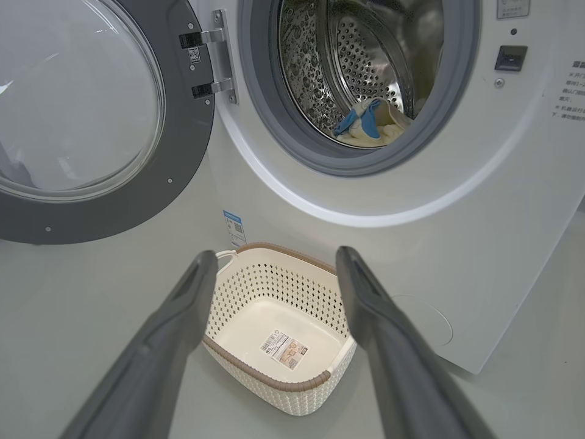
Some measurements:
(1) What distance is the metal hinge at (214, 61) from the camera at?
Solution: Close to 46.2 cm.
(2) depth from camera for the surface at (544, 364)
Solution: I'd estimate 51.0 cm.
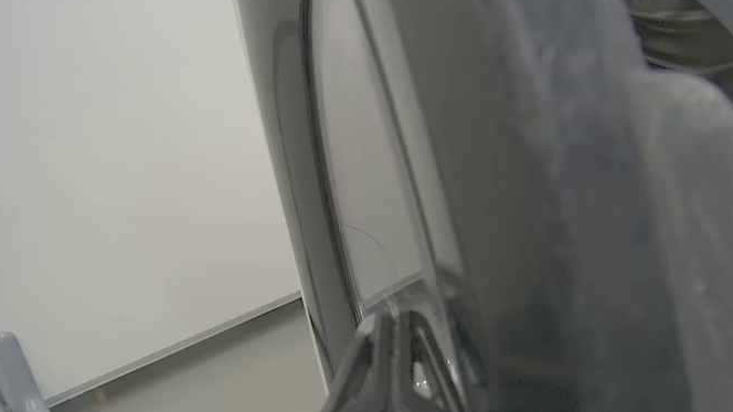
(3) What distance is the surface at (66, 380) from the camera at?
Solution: Close to 112.9 cm.
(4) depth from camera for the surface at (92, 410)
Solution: I'd estimate 112.6 cm.
